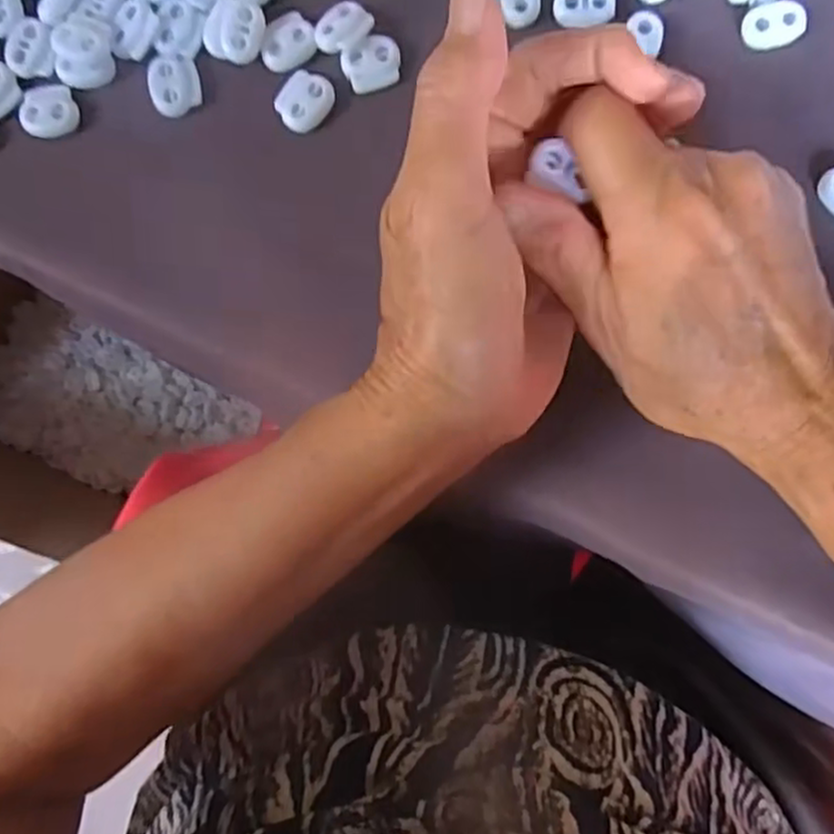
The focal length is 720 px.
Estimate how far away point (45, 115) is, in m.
0.279
